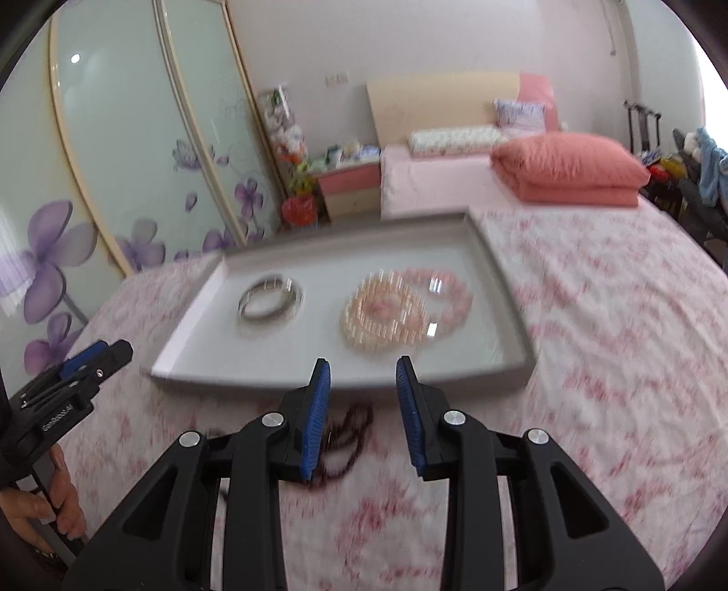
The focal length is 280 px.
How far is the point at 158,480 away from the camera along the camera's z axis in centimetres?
4.5

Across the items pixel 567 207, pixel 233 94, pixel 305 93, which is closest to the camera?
pixel 567 207

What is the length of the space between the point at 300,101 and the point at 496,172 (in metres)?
1.55

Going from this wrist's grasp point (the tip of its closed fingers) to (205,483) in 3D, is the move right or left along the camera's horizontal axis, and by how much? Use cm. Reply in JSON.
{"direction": "left", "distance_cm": 4.5}

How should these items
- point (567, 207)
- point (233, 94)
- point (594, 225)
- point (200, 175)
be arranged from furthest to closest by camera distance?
point (233, 94), point (200, 175), point (567, 207), point (594, 225)

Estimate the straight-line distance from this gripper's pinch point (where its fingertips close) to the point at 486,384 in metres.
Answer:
0.07

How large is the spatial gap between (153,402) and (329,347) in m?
0.20

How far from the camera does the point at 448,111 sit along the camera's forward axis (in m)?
1.67

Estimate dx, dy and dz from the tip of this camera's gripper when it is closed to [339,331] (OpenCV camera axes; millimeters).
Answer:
(-21, -6, 106)

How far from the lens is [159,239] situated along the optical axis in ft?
3.27

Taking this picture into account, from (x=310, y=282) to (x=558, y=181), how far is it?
1.04 m

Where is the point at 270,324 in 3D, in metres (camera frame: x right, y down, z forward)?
(-0.090, 0.029, 0.261)

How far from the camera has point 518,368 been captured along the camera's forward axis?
13.7 cm

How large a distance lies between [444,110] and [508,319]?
81.59 inches

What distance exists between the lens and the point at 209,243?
1.35m

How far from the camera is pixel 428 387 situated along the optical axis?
3.67 inches

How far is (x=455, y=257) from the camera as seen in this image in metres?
0.28

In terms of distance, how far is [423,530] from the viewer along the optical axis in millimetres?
108

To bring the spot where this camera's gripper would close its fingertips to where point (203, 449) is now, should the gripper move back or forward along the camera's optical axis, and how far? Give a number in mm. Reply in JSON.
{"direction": "back", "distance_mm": 69}

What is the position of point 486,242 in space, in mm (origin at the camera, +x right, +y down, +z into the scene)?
(112, -47, 235)

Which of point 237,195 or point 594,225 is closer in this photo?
point 594,225

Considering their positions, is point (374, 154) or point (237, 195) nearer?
point (237, 195)

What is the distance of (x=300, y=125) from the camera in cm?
188.8

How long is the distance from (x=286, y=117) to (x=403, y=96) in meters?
0.86

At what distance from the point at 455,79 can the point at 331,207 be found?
1366mm

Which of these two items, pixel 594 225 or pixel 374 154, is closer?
pixel 594 225

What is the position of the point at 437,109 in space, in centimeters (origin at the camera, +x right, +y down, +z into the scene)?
(53.3, -135.3, 166.8)
